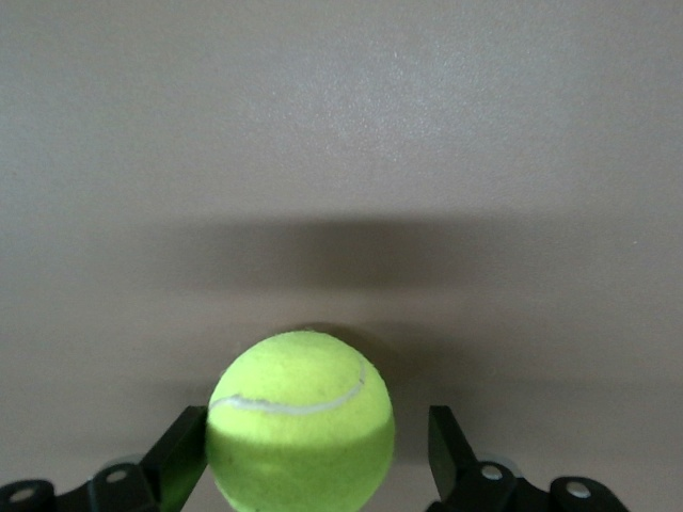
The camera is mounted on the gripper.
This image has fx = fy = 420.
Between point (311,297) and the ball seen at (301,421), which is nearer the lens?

ball seen at (301,421)

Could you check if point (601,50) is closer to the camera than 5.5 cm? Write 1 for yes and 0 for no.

0

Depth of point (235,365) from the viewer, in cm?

14.4

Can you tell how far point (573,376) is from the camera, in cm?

15.6

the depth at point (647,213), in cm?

14.1

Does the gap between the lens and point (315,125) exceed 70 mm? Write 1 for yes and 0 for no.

1

